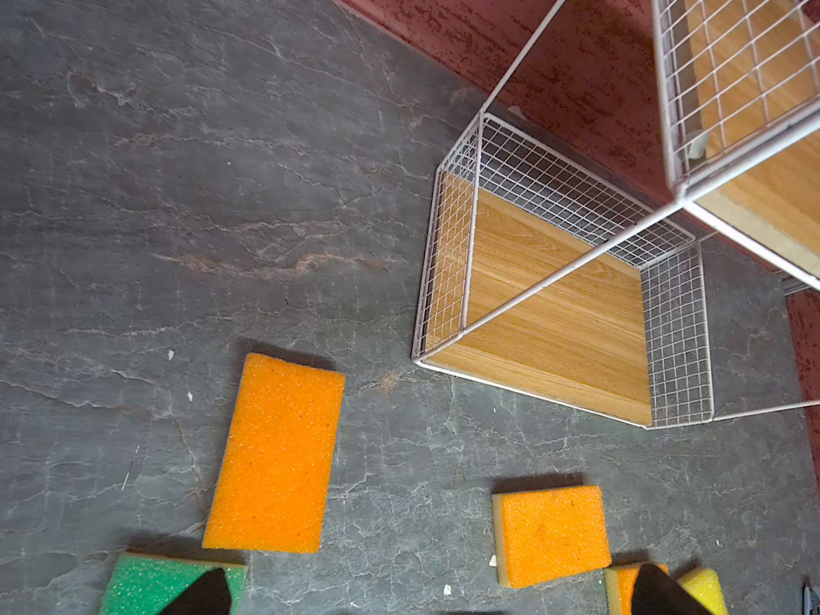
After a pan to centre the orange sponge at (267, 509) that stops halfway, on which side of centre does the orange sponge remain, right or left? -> left
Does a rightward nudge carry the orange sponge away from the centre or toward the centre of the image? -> toward the centre
